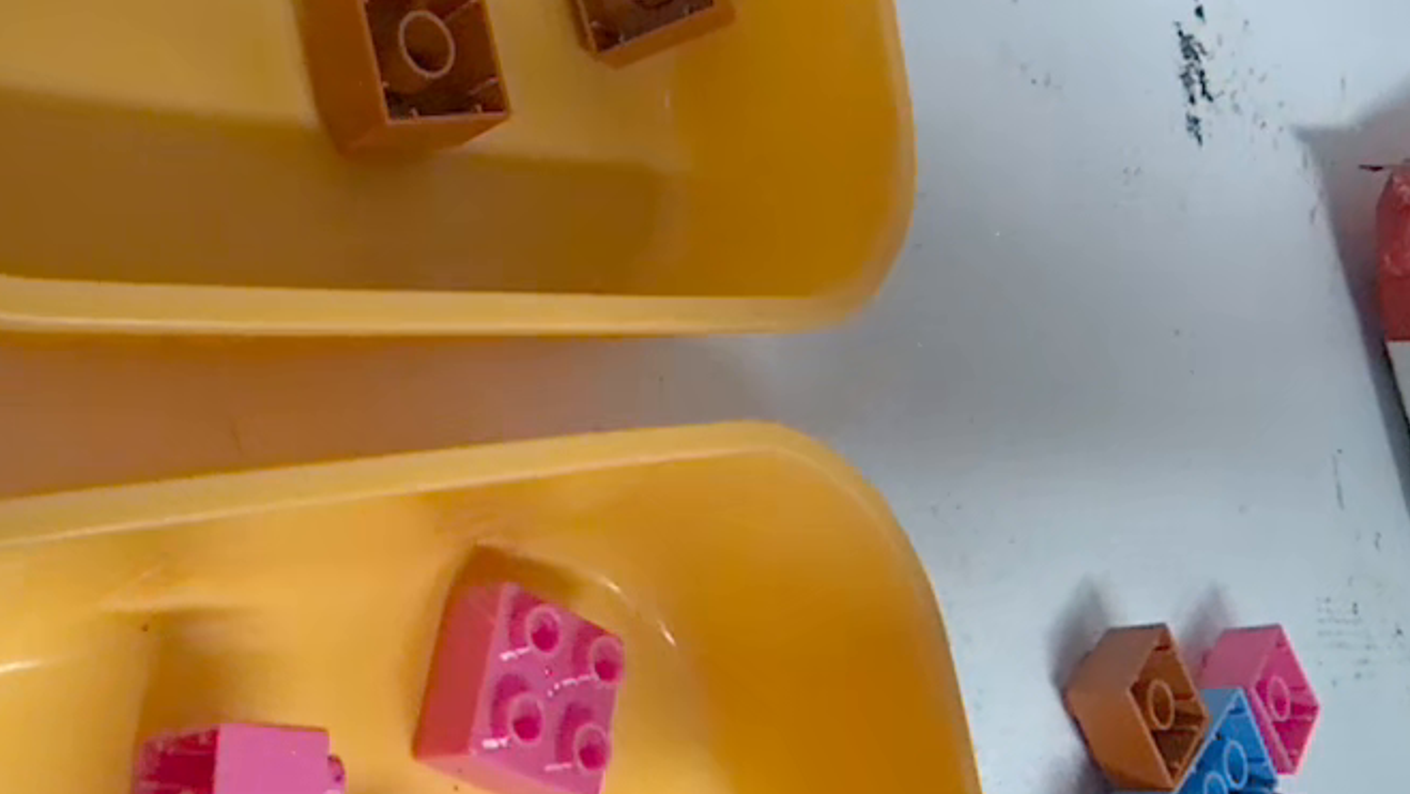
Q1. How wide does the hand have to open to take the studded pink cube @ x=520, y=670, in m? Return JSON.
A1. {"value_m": 0.036}

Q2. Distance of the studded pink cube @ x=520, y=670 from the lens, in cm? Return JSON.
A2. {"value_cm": 27.2}

